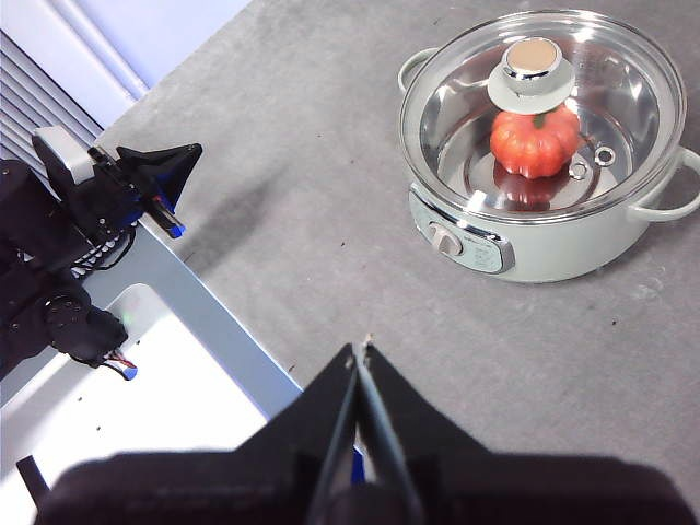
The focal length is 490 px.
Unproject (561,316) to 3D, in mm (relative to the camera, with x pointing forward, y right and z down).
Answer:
(487, 200, 55)

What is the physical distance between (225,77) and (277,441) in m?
0.80

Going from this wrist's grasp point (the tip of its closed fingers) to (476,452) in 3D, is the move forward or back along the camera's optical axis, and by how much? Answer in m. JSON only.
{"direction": "back", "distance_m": 0.055}

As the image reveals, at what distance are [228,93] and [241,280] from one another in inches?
13.04

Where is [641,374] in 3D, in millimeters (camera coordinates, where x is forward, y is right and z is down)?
(446, 254, 102)

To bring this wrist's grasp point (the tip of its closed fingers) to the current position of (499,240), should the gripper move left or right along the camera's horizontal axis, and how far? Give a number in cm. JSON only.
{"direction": "right", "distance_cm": 12.2}

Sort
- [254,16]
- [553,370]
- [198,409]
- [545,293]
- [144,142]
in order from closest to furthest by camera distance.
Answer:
[553,370], [545,293], [198,409], [144,142], [254,16]

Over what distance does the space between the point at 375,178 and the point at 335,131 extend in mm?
105

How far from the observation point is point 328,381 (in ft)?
0.34

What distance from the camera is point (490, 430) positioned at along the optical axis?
1.501 ft

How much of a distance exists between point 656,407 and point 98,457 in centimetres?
56.2

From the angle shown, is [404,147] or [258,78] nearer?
[404,147]

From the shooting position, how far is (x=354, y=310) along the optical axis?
54.7 cm

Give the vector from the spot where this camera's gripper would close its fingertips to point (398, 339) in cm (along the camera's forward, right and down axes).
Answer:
(38.6, 4.2, 5.7)

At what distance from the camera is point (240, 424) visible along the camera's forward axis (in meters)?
0.52

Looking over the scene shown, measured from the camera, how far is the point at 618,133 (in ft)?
1.57

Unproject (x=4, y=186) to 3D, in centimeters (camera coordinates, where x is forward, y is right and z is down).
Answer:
(39.9, -28.5, -6.0)

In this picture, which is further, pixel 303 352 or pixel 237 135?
pixel 237 135

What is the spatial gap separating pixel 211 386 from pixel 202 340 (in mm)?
58

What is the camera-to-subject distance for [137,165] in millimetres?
494

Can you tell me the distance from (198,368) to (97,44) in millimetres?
1075

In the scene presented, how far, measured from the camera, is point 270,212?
637 millimetres

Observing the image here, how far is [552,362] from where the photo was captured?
0.47 m

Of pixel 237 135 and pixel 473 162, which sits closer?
pixel 473 162

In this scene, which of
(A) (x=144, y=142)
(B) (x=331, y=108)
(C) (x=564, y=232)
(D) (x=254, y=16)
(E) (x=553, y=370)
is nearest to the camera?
(C) (x=564, y=232)

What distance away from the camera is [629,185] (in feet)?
1.27

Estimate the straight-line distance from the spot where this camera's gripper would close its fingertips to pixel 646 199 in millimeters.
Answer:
355
